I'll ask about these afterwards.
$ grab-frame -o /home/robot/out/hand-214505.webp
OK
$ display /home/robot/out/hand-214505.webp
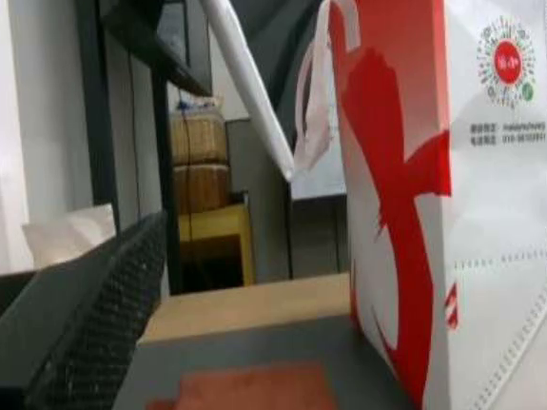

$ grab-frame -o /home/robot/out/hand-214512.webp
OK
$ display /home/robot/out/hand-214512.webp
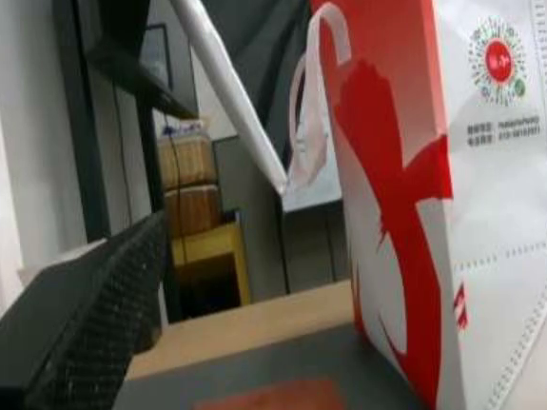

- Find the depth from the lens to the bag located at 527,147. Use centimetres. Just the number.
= 29.4
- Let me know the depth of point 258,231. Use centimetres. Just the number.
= 287.7
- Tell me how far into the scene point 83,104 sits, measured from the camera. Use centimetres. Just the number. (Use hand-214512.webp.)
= 102.5
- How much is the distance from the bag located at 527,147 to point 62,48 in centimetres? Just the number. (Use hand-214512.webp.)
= 96.9
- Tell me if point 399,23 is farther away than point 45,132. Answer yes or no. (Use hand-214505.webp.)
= No
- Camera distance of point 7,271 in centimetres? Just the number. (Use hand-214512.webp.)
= 87.7
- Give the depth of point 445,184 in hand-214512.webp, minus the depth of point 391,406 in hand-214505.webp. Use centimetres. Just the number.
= -8.0
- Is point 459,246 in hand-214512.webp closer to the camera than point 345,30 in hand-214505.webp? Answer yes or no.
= Yes
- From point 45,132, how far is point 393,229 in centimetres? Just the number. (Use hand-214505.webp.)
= 83.3
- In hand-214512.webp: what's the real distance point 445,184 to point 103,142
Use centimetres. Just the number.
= 96.4
